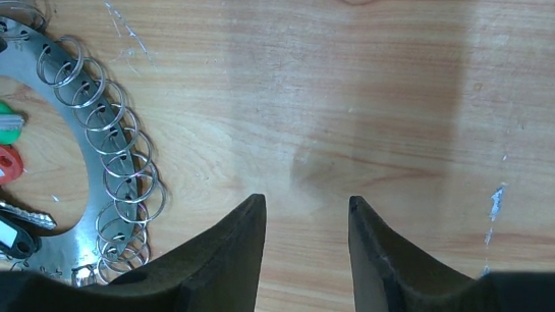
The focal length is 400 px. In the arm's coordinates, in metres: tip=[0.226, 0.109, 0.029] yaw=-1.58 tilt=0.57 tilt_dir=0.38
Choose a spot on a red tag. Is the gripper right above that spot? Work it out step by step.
Red tag: at (14, 171)
Going straight down, the gripper lands at: (317, 185)
Error right in the image ≈ -0.161 m
Error up in the image ≈ -0.009 m, after correcting for the viewing angle (in raw pixels, the point is above the landing spot)
Image right, in the arm's axes = (cos(yaw), sin(yaw)) = (cos(-1.58), sin(-1.58)) = (-0.009, -1.000)
Image up, in the arm's axes = (-sin(yaw), cos(yaw)) = (1.000, -0.009)
Move = error right × image right + error up × image up = -0.161 × (-0.009, -1.000) + (-0.009) × (1.000, -0.009) = (-0.008, 0.161) m
Target = tip + move = (0.226, 0.109) + (-0.008, 0.161) = (0.218, 0.270) m
Distance to move = √((-0.008)² + 0.161²) = 0.161 m
Lined up (within 0.02 m)? 0.161 ≥ 0.02, so no
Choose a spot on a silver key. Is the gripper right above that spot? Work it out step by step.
Silver key: at (39, 219)
Going straight down, the gripper lands at: (317, 185)
Error right in the image ≈ -0.156 m
Error up in the image ≈ -0.037 m
Image right, in the arm's axes = (cos(yaw), sin(yaw)) = (cos(-1.58), sin(-1.58)) = (-0.009, -1.000)
Image up, in the arm's axes = (-sin(yaw), cos(yaw)) = (1.000, -0.009)
Move = error right × image right + error up × image up = -0.156 × (-0.009, -1.000) + (-0.037) × (1.000, -0.009) = (-0.036, 0.156) m
Target = tip + move = (0.226, 0.109) + (-0.036, 0.156) = (0.190, 0.265) m
Distance to move = √((-0.036)² + 0.156²) = 0.160 m
Lined up (within 0.02 m)? 0.160 ≥ 0.02, so no
